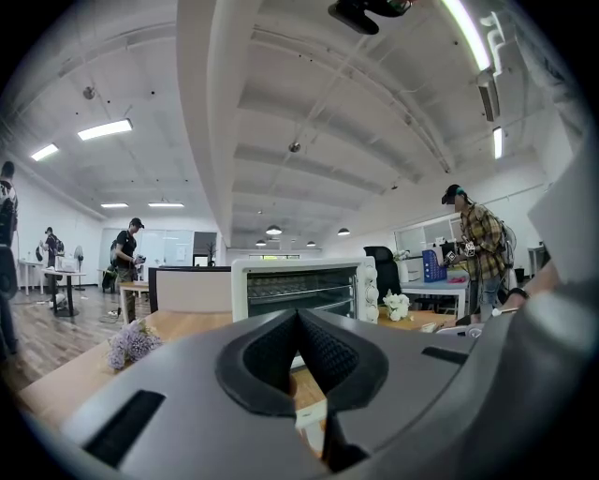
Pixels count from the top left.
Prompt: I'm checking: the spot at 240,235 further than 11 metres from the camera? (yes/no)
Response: No

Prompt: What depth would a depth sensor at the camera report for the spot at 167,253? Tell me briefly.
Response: 3.83 metres.

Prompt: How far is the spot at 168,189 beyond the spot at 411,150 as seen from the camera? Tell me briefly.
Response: 0.94 metres farther.

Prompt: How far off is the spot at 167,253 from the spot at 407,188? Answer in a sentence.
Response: The distance is about 8.99 metres.

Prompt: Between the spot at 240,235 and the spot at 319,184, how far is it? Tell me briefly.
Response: Around 3.94 metres.

